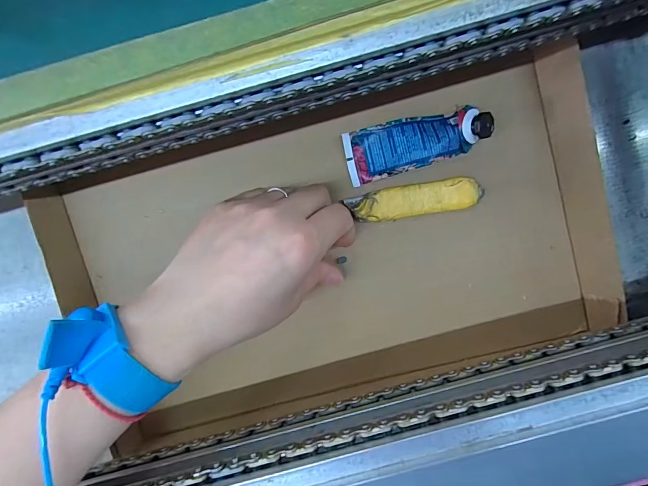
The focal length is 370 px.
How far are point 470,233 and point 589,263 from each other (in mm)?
82

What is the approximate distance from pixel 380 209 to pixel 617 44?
0.684 ft

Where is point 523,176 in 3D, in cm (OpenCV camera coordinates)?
(14.2, -4.7, 26.0)

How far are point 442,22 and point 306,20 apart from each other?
0.190ft

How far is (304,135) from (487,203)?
20.0 centimetres

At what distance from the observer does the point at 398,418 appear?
0.592ft

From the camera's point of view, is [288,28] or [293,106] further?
[293,106]

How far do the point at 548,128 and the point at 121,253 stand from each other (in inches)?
12.87

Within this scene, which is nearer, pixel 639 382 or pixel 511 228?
pixel 639 382

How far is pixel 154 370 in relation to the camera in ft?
0.54

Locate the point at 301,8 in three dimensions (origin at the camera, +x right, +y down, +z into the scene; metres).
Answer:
(-0.009, -0.092, 0.144)

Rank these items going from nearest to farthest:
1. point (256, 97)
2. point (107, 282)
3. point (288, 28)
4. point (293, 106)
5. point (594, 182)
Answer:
point (288, 28) < point (256, 97) < point (293, 106) < point (594, 182) < point (107, 282)

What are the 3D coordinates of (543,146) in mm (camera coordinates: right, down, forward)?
(156, -68, 259)

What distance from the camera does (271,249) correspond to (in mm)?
187

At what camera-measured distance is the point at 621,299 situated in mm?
239

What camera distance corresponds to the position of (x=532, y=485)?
0.615ft

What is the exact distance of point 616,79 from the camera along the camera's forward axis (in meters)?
0.26

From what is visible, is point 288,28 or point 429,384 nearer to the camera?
point 288,28

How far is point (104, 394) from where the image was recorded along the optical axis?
0.518 feet

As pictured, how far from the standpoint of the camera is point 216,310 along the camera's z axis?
179mm

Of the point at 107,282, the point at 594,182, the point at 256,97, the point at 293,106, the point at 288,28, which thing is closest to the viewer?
the point at 288,28

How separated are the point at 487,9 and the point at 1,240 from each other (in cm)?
33.9

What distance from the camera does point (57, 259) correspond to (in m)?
0.25
